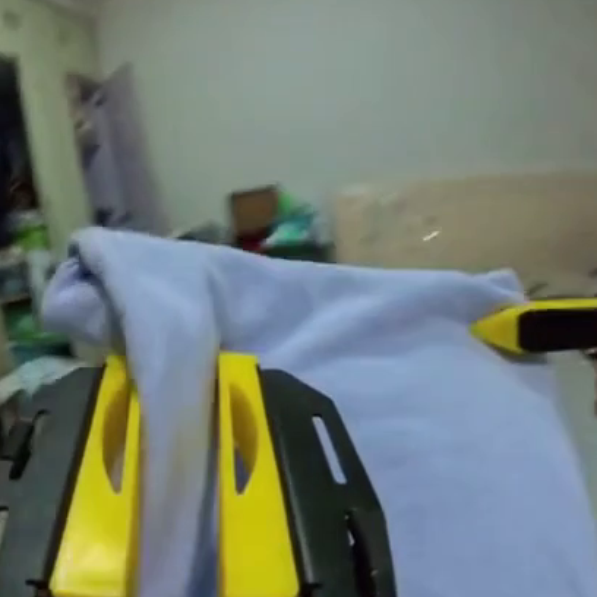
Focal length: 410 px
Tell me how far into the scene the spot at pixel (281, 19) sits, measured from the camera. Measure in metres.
2.085m
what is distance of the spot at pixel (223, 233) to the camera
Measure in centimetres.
227.8cm
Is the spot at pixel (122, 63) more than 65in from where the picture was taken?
Yes
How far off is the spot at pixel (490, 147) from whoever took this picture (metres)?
1.990m
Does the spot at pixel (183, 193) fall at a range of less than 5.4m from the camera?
Yes
